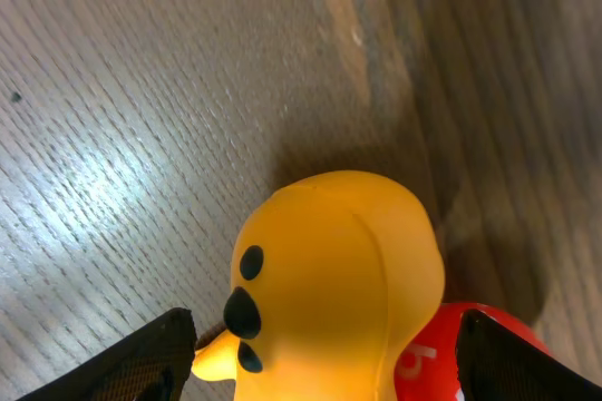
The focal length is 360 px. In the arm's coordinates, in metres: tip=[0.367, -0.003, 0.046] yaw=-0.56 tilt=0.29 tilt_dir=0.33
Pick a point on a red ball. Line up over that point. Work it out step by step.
Red ball: pixel (426, 367)
Going straight down, the gripper lands at: (315, 329)
Gap right in the image ≈ 0.041 m
Gap up in the image ≈ -0.028 m
Image right, in the arm's axes = (cos(yaw), sin(yaw)) = (cos(-0.56), sin(-0.56)) = (0.847, -0.531)
Image up, in the arm's axes = (-sin(yaw), cos(yaw)) = (0.531, 0.847)
Move = gap right × image right + gap up × image up = 0.041 × (0.847, -0.531) + (-0.028) × (0.531, 0.847) = (0.020, -0.045) m
Target = tip + move = (0.367, -0.003) + (0.020, -0.045) = (0.387, -0.048) m
Distance to move = √(0.020² + (-0.045)²) = 0.049 m
Lined up already (within 0.02 m)? 0.049 ≥ 0.02, so no
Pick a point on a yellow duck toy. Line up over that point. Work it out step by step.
Yellow duck toy: pixel (337, 277)
Going straight down, the gripper lands at: (315, 329)
Gap right in the image ≈ 0.005 m
Gap up in the image ≈ 0.016 m
Image right, in the arm's axes = (cos(yaw), sin(yaw)) = (cos(-0.56), sin(-0.56)) = (0.847, -0.531)
Image up, in the arm's axes = (-sin(yaw), cos(yaw)) = (0.531, 0.847)
Move = gap right × image right + gap up × image up = 0.005 × (0.847, -0.531) + 0.016 × (0.531, 0.847) = (0.013, 0.011) m
Target = tip + move = (0.367, -0.003) + (0.013, 0.011) = (0.380, 0.008) m
Distance to move = √(0.013² + 0.011²) = 0.017 m
Lined up already (within 0.02 m)? 0.017 < 0.02, so yes
